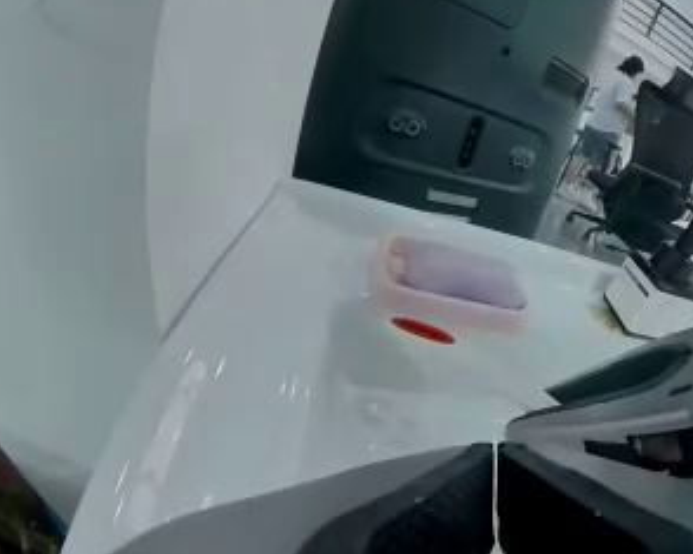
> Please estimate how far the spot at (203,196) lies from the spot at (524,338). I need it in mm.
238 millimeters.
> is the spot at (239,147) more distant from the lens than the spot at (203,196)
Yes.
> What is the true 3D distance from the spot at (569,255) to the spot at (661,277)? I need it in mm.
103 millimeters.
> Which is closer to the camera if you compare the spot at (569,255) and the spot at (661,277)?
The spot at (661,277).
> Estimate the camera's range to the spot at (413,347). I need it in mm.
243 millimeters.
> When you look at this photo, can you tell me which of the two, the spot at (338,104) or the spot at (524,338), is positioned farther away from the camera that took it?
The spot at (338,104).
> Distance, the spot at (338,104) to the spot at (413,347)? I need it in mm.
390 millimeters.
